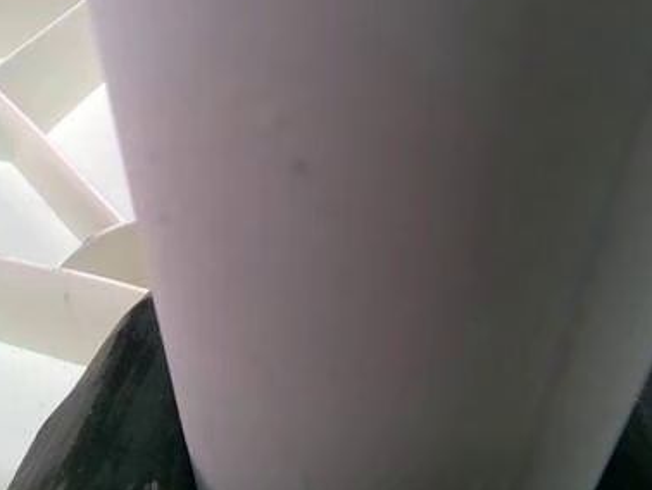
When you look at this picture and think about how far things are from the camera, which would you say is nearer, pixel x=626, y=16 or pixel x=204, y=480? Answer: pixel x=626, y=16
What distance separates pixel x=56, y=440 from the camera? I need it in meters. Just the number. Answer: 0.061
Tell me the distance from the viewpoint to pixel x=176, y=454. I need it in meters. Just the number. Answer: 0.061
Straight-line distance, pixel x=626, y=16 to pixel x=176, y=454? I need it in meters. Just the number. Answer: 0.048
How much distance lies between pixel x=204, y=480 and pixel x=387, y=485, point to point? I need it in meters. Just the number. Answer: 0.018
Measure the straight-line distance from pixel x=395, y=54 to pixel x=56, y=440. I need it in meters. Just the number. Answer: 0.044
